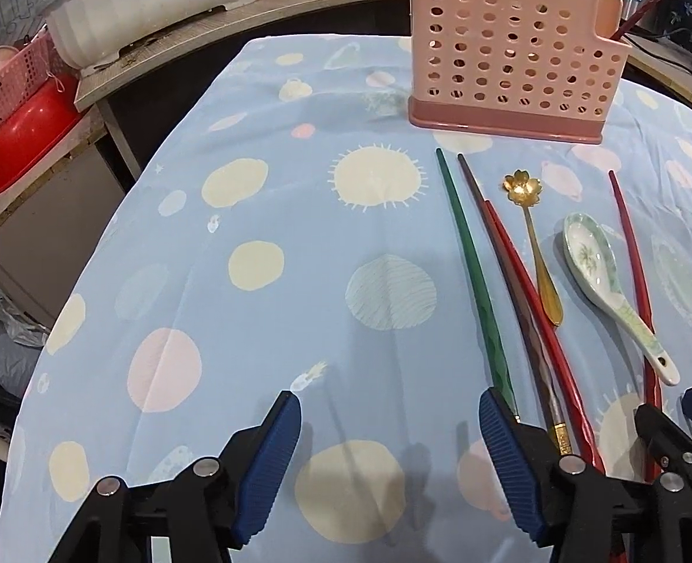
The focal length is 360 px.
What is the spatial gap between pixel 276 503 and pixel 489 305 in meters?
0.144

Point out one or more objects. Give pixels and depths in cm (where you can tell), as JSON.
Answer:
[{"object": "red basin", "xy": [23, 147]}, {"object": "wooden counter", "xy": [199, 23], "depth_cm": 45.7}]

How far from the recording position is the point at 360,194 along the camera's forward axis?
23.9 cm

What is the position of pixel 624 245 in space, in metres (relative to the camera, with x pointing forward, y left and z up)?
(0.192, -0.188, 0.027)

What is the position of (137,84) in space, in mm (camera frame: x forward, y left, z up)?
(423, 324, 297)

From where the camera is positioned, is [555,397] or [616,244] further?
[616,244]

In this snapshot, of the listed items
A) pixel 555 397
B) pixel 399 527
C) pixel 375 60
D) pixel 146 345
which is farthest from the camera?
pixel 375 60

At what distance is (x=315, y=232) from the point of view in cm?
22.3

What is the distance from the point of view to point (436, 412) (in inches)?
6.01

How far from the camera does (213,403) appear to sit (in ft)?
0.535

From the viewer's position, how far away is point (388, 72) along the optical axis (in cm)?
35.1

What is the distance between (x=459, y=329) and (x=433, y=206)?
89mm

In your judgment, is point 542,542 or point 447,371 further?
point 447,371

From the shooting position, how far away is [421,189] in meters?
0.237

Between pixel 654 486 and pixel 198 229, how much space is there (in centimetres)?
26.6

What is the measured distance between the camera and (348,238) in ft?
0.714

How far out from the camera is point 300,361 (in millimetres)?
174

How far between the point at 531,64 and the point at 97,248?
372 mm
